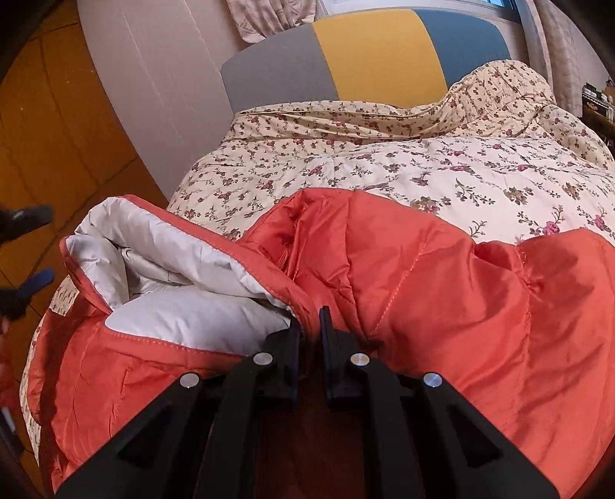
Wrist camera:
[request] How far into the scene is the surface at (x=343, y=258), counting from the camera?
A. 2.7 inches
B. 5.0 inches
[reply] B
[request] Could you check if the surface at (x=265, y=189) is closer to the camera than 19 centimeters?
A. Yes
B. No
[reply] B
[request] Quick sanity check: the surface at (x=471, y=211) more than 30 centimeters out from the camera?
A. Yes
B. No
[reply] B
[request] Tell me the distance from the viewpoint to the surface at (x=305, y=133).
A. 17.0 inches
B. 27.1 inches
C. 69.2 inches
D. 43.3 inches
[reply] B
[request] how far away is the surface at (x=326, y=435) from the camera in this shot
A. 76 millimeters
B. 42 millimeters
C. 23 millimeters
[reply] A
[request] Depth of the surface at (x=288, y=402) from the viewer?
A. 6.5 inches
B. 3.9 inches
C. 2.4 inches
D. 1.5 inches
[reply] C
